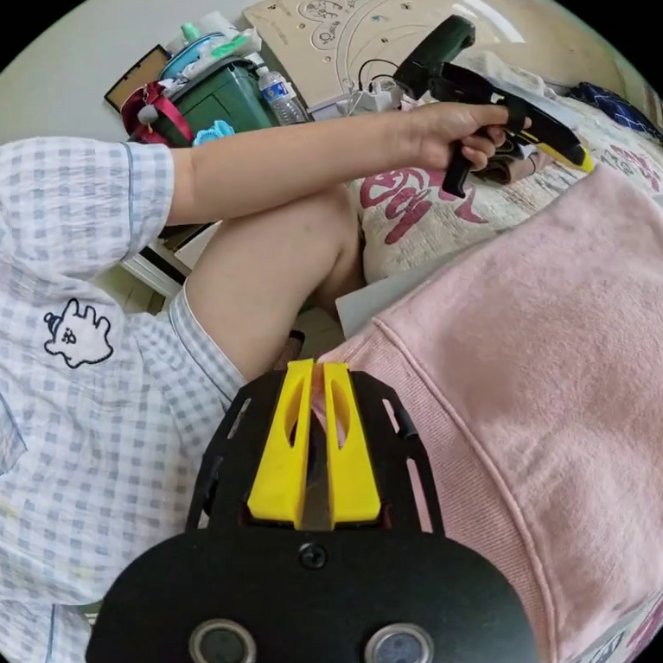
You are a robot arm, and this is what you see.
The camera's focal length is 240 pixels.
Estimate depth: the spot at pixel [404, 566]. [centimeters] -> 3.6 centimetres
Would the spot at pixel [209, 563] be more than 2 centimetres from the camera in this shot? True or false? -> true
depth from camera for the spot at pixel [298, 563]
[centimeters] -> 3.6 centimetres
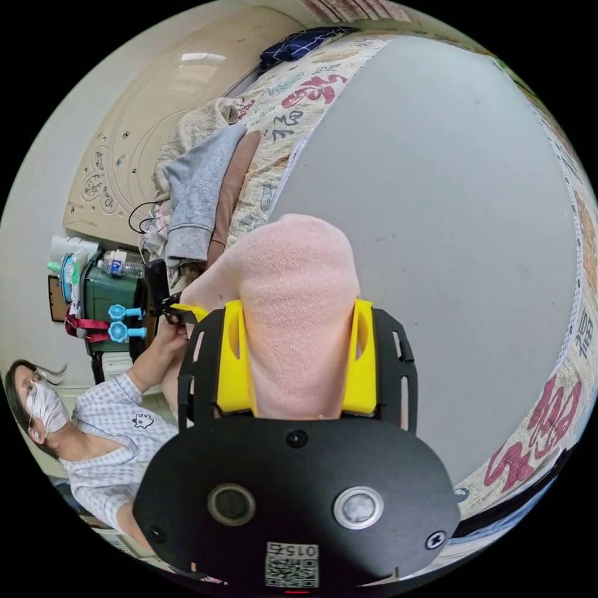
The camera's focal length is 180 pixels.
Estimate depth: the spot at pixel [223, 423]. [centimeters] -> 4.8 centimetres
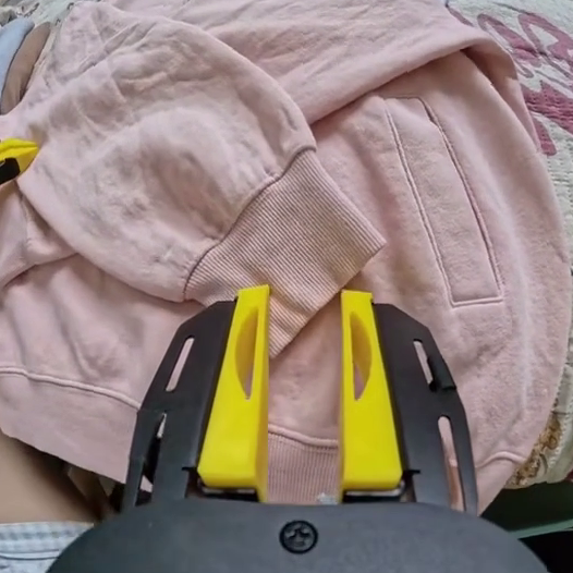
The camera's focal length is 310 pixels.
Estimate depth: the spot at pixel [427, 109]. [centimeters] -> 26.1 centimetres
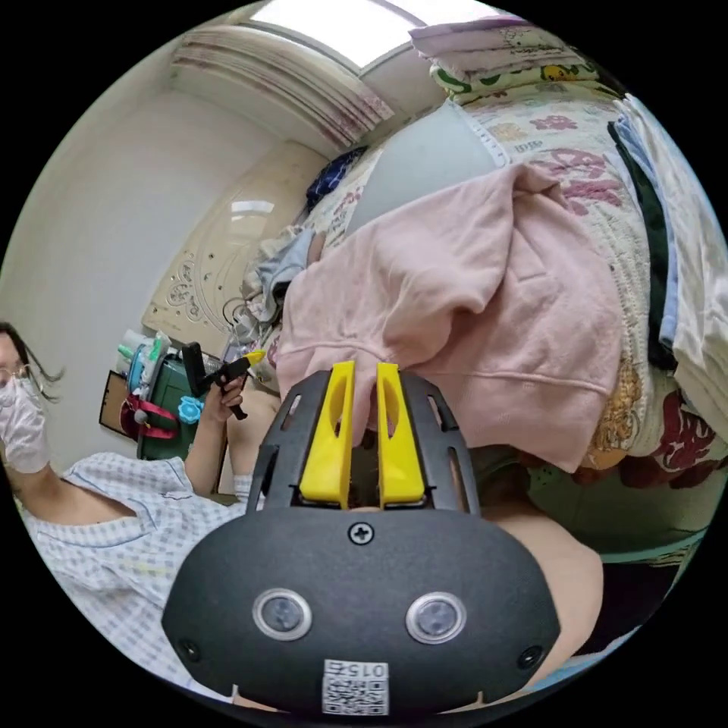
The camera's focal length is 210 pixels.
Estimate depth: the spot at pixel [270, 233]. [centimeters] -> 175.6 centimetres
